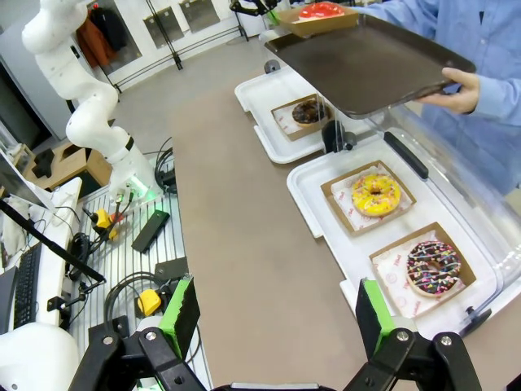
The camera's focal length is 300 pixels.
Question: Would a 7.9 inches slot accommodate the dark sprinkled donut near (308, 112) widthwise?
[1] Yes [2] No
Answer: [1]

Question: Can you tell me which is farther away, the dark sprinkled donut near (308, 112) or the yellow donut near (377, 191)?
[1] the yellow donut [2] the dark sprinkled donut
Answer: [2]

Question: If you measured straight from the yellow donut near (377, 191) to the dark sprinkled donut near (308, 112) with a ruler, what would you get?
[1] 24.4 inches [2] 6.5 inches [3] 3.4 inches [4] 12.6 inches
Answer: [4]

